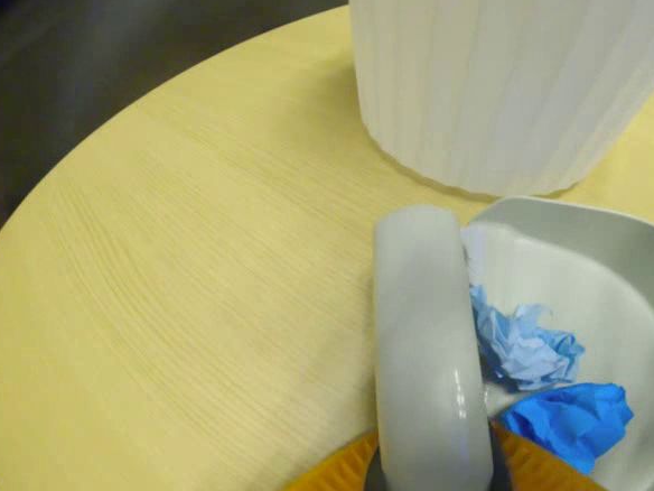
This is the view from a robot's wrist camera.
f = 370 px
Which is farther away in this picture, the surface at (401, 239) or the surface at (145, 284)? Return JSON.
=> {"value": "surface at (145, 284)"}
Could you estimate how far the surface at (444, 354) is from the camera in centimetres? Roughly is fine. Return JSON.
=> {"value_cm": 11}
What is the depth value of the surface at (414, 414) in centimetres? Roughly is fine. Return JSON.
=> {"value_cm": 10}
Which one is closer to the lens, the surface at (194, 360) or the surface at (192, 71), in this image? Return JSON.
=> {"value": "surface at (194, 360)"}
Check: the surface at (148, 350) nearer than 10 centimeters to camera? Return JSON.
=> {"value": false}
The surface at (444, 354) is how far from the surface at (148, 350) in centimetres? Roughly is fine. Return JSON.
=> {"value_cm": 16}
